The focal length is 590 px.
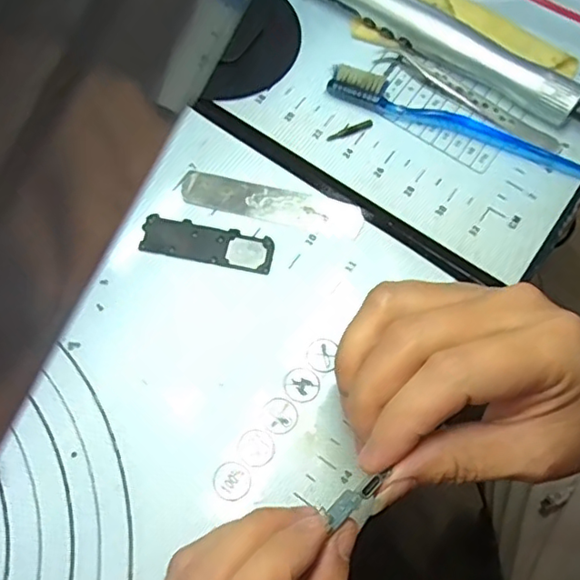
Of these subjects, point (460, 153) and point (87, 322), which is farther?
point (460, 153)

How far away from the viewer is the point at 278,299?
291 millimetres

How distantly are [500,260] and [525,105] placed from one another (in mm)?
93

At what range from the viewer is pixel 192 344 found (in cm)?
28.1

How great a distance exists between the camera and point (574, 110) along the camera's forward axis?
12.65 inches

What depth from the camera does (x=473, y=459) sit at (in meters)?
0.214

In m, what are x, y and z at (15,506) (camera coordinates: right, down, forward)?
(-0.121, 0.095, 0.252)

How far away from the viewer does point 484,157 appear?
0.325 meters

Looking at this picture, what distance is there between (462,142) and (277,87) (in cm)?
10.8

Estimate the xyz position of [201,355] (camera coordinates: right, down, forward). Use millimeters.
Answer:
(-43, 31, 279)

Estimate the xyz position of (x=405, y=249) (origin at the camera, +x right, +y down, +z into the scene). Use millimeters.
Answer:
(59, -21, 303)

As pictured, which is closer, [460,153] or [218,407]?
[218,407]

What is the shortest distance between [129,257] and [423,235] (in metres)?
0.152

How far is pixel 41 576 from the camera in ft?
0.798

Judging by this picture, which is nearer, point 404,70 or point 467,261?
point 467,261

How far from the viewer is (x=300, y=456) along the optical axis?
0.870 feet

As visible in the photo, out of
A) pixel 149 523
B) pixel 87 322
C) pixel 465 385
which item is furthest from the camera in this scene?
pixel 87 322

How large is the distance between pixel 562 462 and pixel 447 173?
0.164 meters

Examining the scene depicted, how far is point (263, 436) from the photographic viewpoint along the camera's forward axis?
267 millimetres

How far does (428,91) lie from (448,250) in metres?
0.097

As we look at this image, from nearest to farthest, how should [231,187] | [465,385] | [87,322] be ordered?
[465,385] < [87,322] < [231,187]

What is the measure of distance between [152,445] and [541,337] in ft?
0.559

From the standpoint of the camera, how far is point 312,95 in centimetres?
33.4
